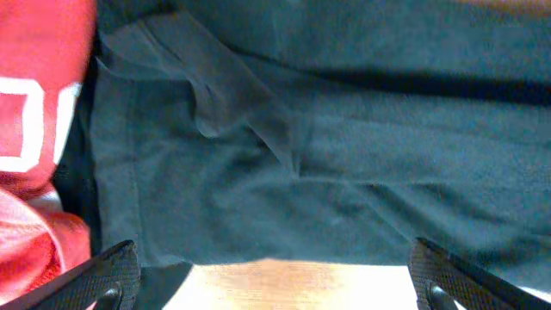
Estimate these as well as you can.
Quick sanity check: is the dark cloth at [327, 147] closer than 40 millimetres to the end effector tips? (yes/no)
No.
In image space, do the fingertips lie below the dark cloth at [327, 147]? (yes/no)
Yes.
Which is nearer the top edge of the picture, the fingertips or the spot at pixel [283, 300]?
The fingertips.
